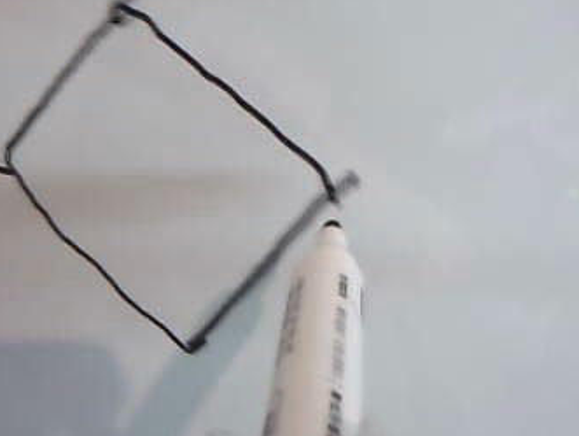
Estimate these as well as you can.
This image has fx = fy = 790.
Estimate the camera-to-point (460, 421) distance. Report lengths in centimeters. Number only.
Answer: 24.1
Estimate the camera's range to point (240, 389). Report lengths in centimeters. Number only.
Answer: 26.6
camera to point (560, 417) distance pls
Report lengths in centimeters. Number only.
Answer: 23.3
